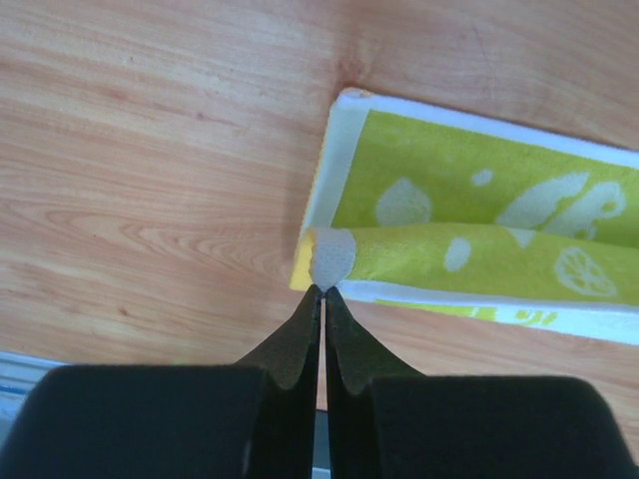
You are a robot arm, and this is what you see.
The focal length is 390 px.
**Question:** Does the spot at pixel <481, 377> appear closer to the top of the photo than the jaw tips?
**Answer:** No.

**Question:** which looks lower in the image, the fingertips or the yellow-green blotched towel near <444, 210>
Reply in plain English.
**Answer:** In the image, the fingertips appear lower than the yellow-green blotched towel near <444, 210>.

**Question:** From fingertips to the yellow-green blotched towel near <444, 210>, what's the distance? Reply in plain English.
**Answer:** 8.9 centimetres.

